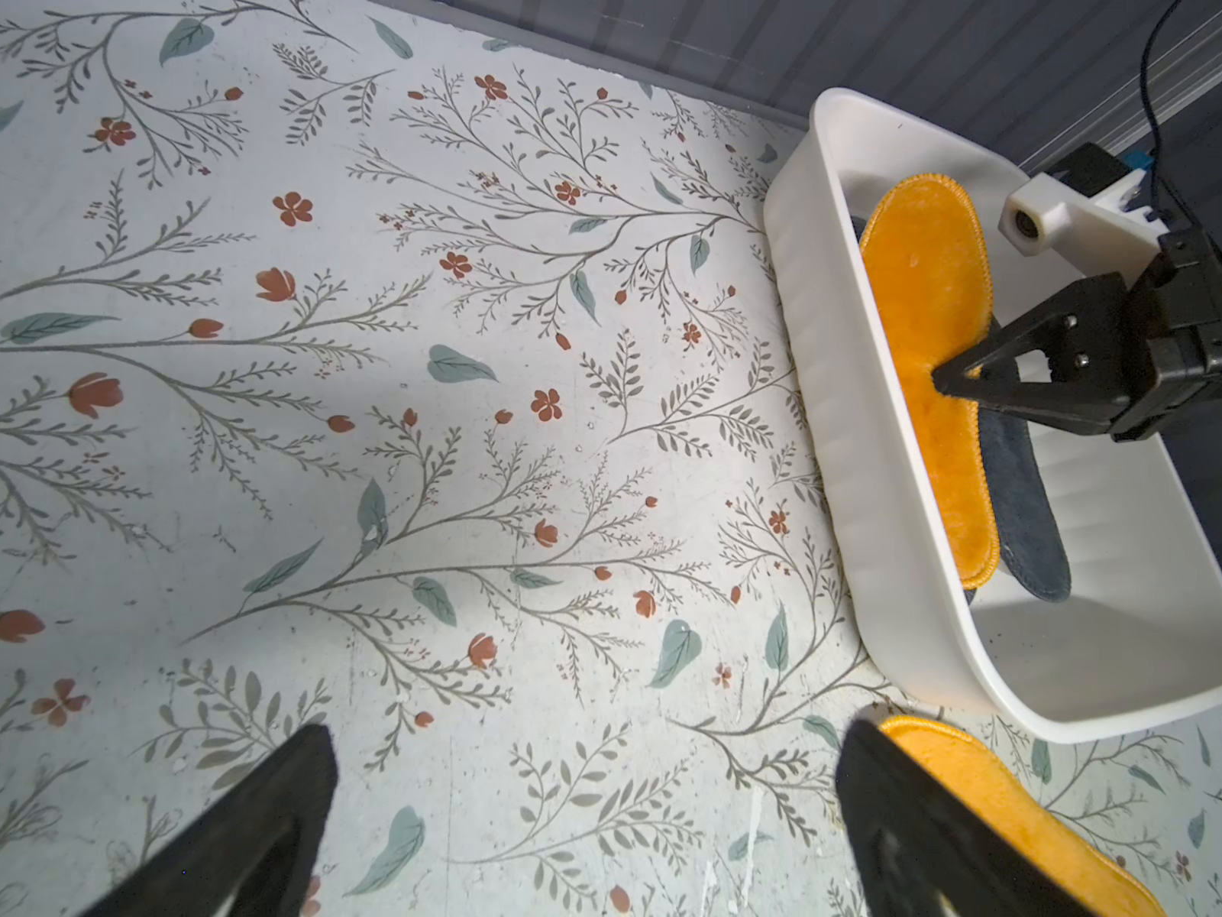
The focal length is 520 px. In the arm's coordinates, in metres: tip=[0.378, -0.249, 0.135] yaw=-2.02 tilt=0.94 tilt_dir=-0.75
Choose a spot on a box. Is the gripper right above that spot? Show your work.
Box: at (875, 507)
Spot straight below the gripper: (466, 724)
Gap right in the picture ≈ 0.187 m
Gap up in the picture ≈ 0.091 m
Picture right, in the arm's axes = (cos(yaw), sin(yaw)) = (cos(-2.02), sin(-2.02)) = (-0.434, -0.901)
Picture up, in the arm's axes = (-sin(yaw), cos(yaw)) = (0.901, -0.434)
Move = gap right × picture right + gap up × picture up = 0.187 × (-0.434, -0.901) + 0.091 × (0.901, -0.434) = (0.001, -0.208) m
Target = tip + move = (0.378, -0.249) + (0.001, -0.208) = (0.379, -0.457) m
Length of the move = √(0.001² + (-0.208)²) = 0.208 m
Lined up (within 0.02 m)? 0.208 ≥ 0.02, so no
